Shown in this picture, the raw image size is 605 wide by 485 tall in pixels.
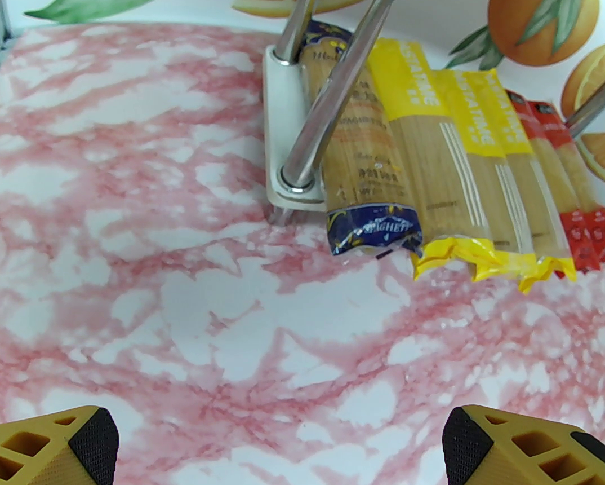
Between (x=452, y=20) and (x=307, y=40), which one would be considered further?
(x=452, y=20)

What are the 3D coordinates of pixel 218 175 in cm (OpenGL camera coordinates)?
(-8.0, 6.4, -35.6)

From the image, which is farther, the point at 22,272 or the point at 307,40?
the point at 307,40

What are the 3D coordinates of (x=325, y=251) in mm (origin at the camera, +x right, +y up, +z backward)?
(22, -9, -356)

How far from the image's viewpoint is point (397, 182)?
0.28 m

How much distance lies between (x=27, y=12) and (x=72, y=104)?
263 mm

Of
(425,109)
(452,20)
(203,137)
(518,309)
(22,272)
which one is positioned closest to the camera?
(22,272)

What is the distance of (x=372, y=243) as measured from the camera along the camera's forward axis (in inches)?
10.44

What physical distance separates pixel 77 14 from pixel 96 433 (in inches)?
23.02

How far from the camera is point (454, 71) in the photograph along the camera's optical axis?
15.98 inches

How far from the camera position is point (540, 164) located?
0.39 meters

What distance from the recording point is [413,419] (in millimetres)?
310

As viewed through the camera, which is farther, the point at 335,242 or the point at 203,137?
the point at 203,137

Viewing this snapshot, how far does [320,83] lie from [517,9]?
1.481ft

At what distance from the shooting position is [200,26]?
453 millimetres

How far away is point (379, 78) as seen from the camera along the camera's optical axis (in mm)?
364

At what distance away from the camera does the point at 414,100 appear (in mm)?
339

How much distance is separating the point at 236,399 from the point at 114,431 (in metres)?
0.20

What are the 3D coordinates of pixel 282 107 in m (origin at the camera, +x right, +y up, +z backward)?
(-0.017, 0.122, -0.330)

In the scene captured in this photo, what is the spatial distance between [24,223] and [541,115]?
662 millimetres

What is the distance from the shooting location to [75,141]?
324mm

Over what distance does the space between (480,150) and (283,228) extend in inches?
8.54

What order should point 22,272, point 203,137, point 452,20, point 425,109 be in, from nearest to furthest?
point 22,272
point 425,109
point 203,137
point 452,20
